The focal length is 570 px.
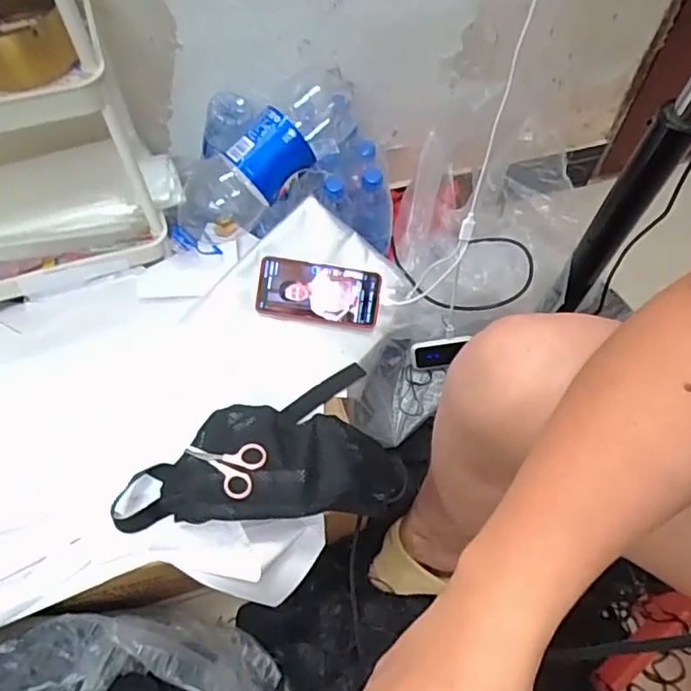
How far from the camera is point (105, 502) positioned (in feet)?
2.285

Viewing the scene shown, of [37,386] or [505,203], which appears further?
[505,203]

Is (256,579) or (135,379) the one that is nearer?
(256,579)

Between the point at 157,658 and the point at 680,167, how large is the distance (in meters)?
0.809

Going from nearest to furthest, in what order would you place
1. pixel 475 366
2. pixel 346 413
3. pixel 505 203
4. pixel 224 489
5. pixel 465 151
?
pixel 475 366 → pixel 224 489 → pixel 346 413 → pixel 505 203 → pixel 465 151

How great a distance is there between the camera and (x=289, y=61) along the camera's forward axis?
2.872 feet

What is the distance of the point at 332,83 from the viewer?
802mm

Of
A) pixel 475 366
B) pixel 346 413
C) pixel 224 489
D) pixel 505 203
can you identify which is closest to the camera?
pixel 475 366

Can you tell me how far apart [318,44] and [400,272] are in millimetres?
372

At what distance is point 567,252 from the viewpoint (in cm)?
92.4

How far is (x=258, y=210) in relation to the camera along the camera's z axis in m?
0.859

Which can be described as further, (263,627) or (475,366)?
(263,627)

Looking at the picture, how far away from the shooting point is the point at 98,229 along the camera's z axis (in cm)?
76.1

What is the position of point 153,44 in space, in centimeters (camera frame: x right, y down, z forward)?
(-26.7, -41.7, 79.2)

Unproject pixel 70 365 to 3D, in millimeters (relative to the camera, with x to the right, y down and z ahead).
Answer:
(-381, 27, 792)

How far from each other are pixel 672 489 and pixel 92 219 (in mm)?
728

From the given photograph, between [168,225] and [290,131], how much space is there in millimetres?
224

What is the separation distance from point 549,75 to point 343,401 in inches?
28.65

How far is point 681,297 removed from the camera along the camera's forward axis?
1.072 ft

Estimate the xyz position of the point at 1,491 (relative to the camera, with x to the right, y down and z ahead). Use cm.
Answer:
(-42.1, 17.9, 69.8)

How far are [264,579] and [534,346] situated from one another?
1.482ft

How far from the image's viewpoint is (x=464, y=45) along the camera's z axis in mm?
931

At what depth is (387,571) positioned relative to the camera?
82.3 cm
